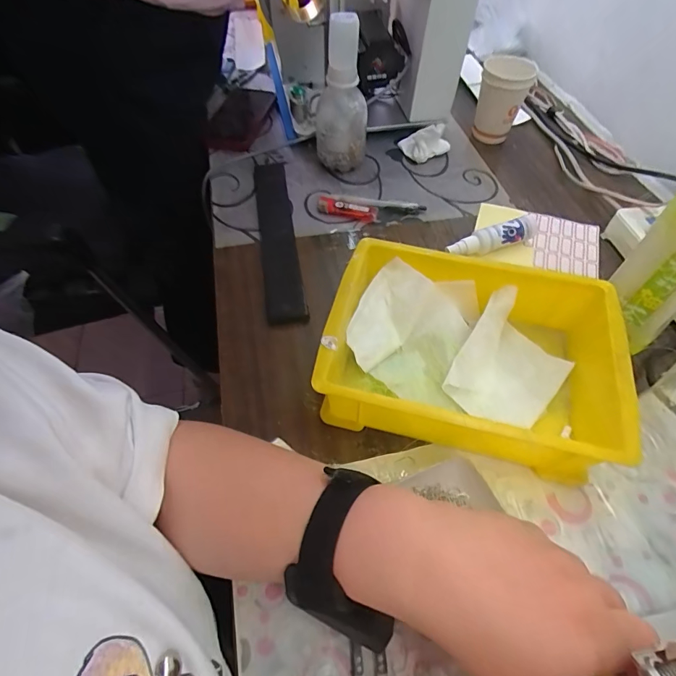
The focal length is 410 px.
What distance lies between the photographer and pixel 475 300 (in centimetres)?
42.1

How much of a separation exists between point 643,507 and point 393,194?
441 millimetres

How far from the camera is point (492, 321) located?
1.272ft

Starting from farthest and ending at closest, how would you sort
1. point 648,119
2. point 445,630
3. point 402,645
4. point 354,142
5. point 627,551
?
point 648,119 > point 354,142 > point 627,551 > point 402,645 > point 445,630

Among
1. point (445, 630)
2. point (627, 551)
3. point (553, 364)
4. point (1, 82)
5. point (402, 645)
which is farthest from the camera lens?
point (1, 82)

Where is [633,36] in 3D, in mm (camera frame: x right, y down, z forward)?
(413, -421, 573)

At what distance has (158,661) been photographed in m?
0.190

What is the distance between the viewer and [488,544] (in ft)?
0.683

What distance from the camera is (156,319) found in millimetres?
796

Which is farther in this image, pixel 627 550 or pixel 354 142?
pixel 354 142

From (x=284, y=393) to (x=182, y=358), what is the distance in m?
0.543

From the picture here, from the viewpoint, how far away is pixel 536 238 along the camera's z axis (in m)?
0.517

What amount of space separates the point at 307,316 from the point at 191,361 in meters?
0.507

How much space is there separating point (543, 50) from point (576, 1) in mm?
77

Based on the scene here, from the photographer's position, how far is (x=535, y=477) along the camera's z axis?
0.348 m

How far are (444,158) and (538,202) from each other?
15.0 centimetres

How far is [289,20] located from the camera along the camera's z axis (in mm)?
623

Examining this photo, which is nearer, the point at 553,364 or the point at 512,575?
the point at 512,575

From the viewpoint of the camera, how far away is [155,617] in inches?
7.68

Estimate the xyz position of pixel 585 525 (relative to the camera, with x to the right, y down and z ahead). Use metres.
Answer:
(0.197, 0.149, 0.326)

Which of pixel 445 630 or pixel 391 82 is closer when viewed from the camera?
pixel 445 630

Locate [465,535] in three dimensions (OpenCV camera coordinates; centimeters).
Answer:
(6.5, 10.2, 21.1)

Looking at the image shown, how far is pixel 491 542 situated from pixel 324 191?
472 millimetres
